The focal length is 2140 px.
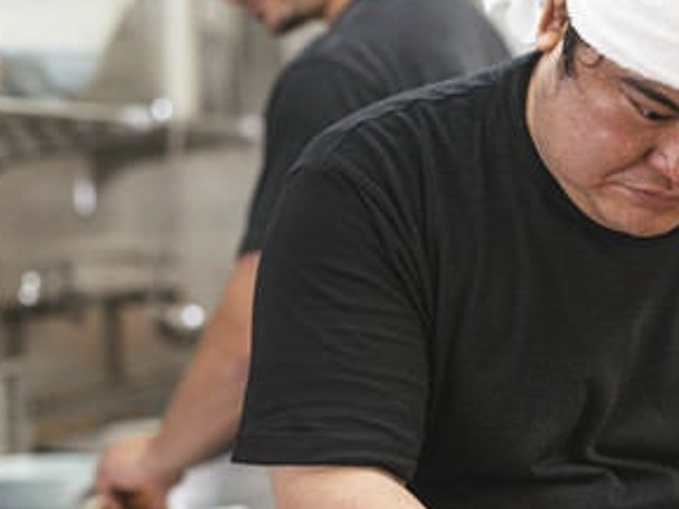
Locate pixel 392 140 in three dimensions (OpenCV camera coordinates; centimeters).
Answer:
(5, -11, 202)

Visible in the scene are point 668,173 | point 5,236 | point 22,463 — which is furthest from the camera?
point 5,236

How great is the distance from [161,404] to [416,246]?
10.3 feet

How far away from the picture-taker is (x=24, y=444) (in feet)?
12.2

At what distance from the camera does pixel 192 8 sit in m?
5.24

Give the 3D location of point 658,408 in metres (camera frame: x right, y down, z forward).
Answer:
(0.31, 0.15, 2.04)

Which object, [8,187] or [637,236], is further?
[8,187]

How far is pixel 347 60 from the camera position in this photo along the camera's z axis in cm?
302

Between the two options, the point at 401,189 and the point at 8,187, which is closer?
the point at 401,189

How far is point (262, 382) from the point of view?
6.28 feet

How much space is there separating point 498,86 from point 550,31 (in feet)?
0.37

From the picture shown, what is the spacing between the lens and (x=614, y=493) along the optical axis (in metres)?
2.04

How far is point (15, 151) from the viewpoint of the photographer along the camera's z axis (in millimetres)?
4055

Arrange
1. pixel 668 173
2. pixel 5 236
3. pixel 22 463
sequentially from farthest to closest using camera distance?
pixel 5 236 → pixel 22 463 → pixel 668 173

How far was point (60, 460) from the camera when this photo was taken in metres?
3.64

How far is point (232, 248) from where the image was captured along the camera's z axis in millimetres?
5699

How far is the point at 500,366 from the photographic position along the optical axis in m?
2.00

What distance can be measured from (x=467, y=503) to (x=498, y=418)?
10 centimetres

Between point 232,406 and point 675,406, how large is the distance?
1262 mm

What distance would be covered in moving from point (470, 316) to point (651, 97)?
11.9 inches

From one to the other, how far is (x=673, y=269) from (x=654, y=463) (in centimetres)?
19

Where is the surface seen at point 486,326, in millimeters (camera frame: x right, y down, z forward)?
(138, 67, 1997)

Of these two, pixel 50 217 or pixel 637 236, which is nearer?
pixel 637 236
